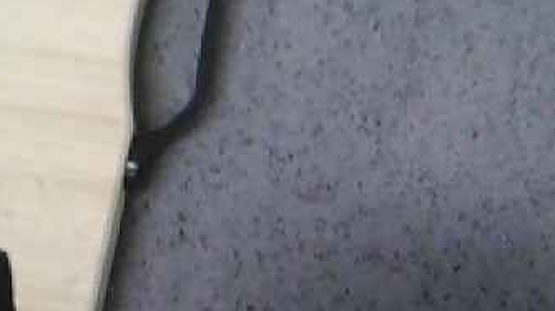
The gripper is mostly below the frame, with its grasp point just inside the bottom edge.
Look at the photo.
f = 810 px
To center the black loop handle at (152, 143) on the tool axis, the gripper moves 4.9 cm left and 3.9 cm down.
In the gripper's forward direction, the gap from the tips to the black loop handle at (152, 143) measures 14.1 cm.
